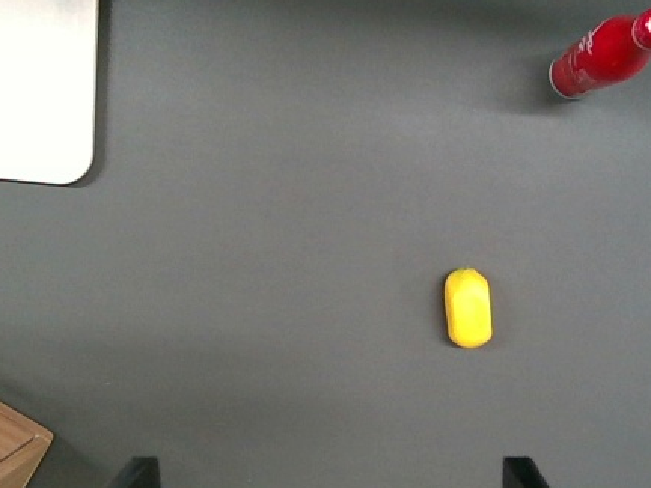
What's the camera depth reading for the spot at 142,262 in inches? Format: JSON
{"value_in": 24.5}
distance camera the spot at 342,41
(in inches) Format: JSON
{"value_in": 23.2}
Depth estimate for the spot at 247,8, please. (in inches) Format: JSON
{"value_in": 23.4}
